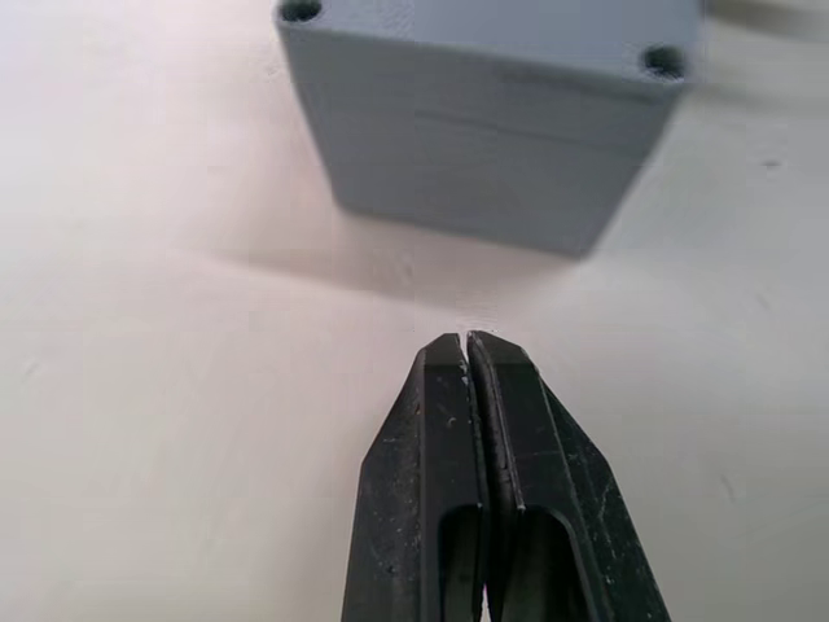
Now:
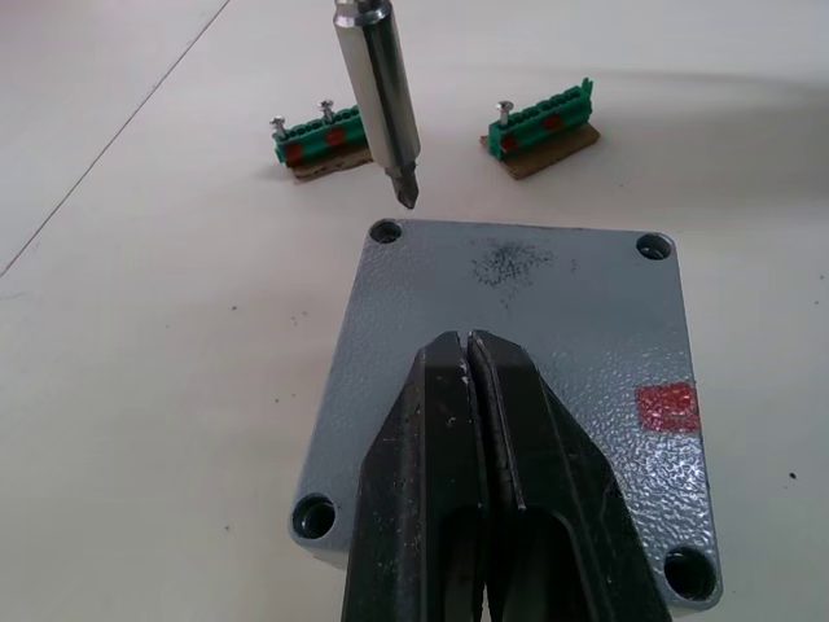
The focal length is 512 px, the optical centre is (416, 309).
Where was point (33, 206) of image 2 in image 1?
out of view
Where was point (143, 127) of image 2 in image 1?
out of view
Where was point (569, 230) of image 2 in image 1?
out of view
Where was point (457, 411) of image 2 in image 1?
on the gripper
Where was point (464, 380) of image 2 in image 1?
on the gripper
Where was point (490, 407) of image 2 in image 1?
on the gripper
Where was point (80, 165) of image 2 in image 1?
out of view
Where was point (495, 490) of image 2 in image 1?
on the gripper
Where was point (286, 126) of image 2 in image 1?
out of view
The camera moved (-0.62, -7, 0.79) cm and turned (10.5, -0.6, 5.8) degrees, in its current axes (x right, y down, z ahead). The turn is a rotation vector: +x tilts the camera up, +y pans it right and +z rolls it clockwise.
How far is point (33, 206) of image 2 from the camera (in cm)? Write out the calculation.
Same point in image 1: out of view, so can't triangulate
Depth by eye ≈ 22.5 cm
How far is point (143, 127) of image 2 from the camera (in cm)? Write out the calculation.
Same point in image 1: out of view, so can't triangulate
Depth by eye ≈ 24.8 cm
